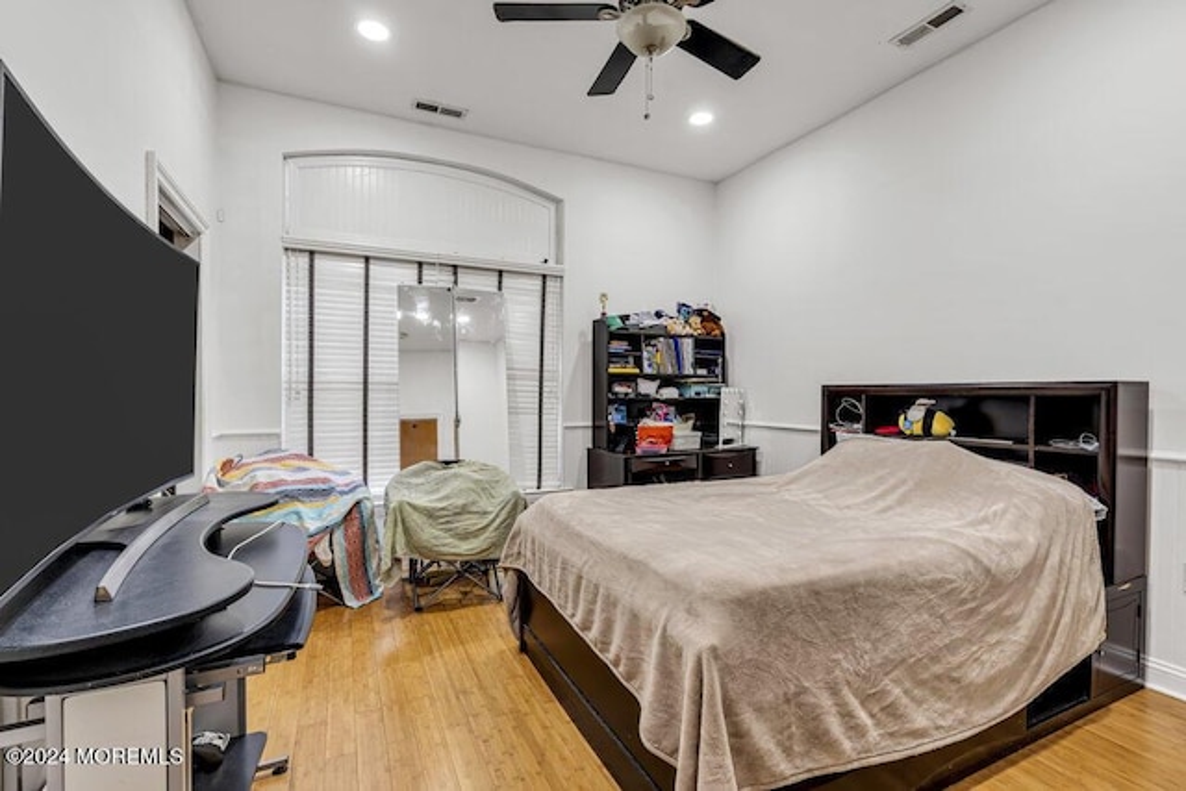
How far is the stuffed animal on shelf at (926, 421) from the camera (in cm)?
306.8
